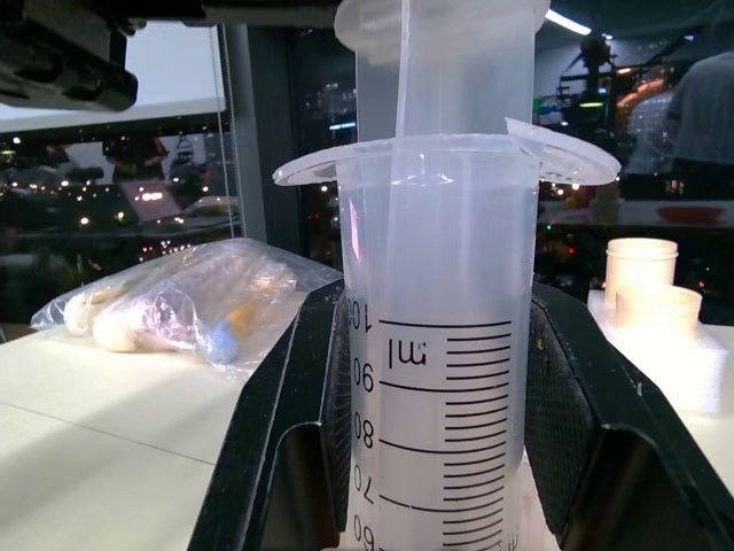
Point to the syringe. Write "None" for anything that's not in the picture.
(442, 402)
